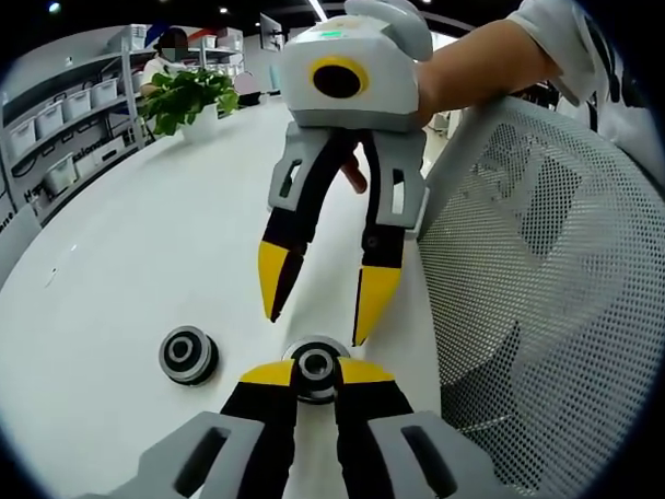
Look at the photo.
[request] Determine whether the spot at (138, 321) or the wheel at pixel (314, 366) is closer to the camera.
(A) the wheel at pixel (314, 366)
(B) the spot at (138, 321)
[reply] A
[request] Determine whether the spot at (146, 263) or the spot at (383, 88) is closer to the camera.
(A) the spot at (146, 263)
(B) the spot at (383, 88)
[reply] B
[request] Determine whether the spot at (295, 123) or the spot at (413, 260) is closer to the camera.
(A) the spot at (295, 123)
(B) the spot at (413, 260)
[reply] A
